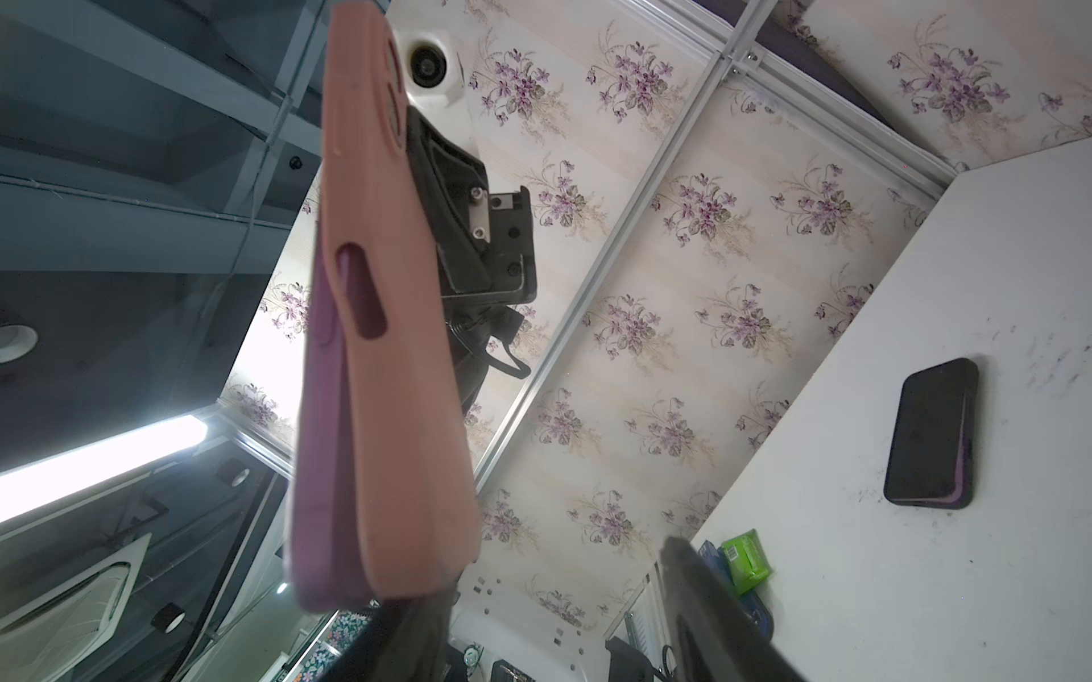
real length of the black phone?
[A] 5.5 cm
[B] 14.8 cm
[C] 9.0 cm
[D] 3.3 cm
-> B
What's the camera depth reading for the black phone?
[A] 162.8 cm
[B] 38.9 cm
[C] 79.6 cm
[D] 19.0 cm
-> B
